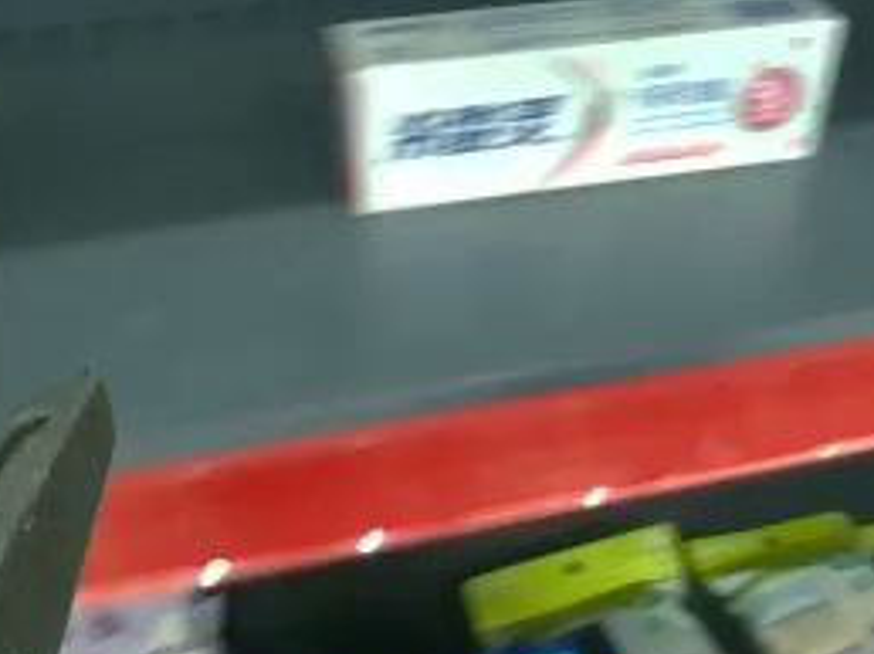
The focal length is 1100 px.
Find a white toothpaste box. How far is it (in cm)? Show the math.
Position in the image: (641, 86)
Endpoints: (343, 120), (837, 58)
Apparent size = √((837 − 343)² + (120 − 58)²) = 498 px
Real size ≈ 19.9 cm
Depth = focal length × real size ÷ apparent size = 1100 × 19.9 ÷ 498 = 44.0 cm
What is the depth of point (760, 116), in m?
0.445
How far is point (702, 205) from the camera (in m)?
0.435
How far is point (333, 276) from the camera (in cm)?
40.2
